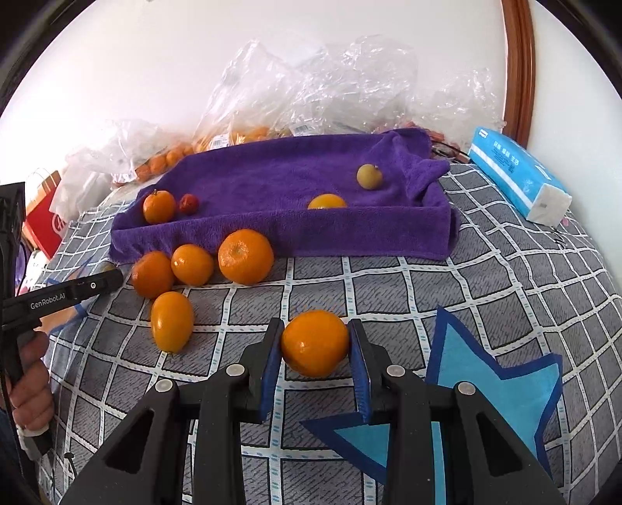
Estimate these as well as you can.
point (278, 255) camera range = 18.7cm
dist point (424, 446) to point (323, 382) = 7.8cm
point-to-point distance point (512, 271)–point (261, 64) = 46.1cm
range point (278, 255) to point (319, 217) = 4.5cm
